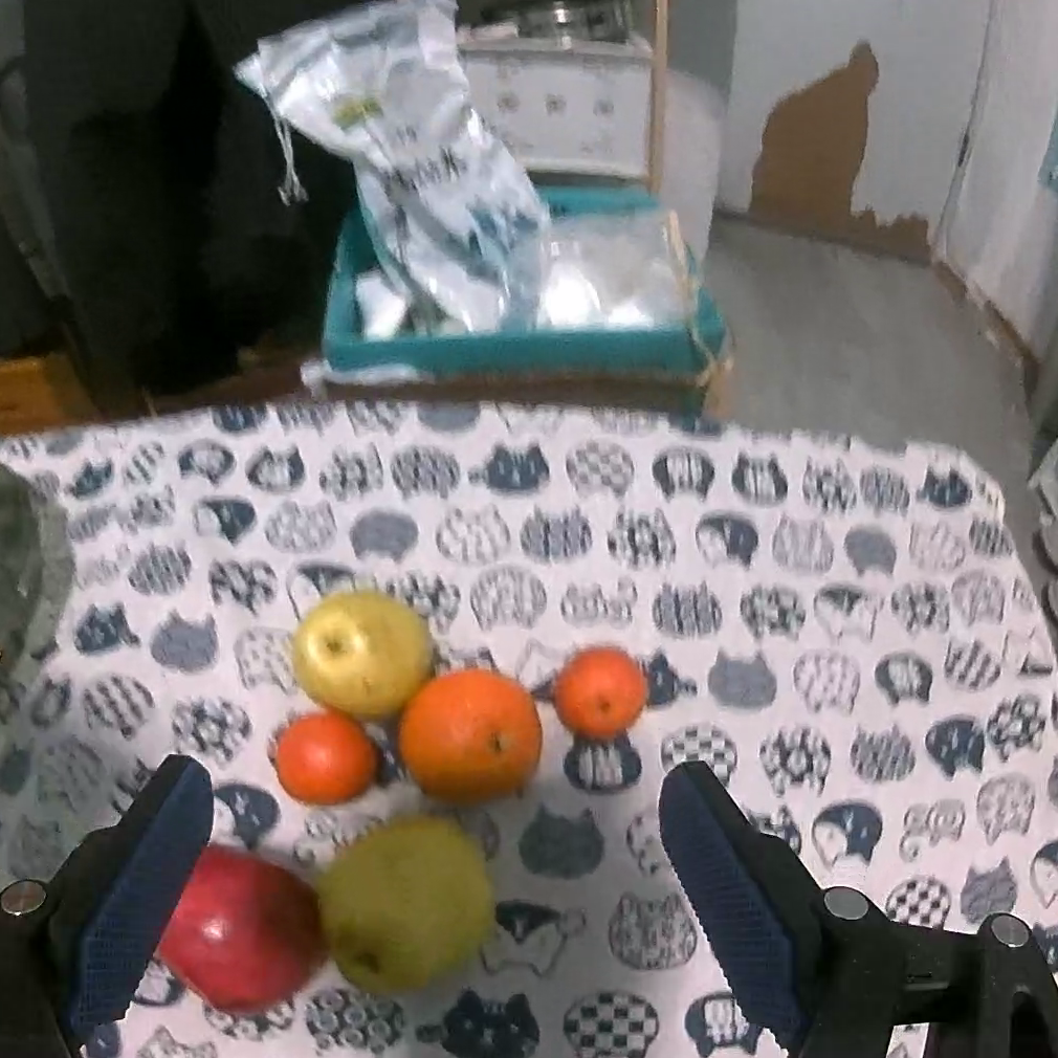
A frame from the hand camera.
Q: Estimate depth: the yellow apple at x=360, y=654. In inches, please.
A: The estimated depth of the yellow apple at x=360, y=654 from the camera is 10.4 inches.
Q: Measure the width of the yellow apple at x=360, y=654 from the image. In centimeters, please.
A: The yellow apple at x=360, y=654 has a width of 5.8 centimeters.
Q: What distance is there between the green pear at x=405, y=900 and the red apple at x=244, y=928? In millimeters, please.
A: In the real scene, the green pear at x=405, y=900 and the red apple at x=244, y=928 are separated by 60 millimeters, point to point.
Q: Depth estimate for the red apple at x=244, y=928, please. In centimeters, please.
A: The camera sees the red apple at x=244, y=928 at a depth of 20.6 centimeters.
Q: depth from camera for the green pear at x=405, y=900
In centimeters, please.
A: The depth of the green pear at x=405, y=900 is 21.4 centimeters.
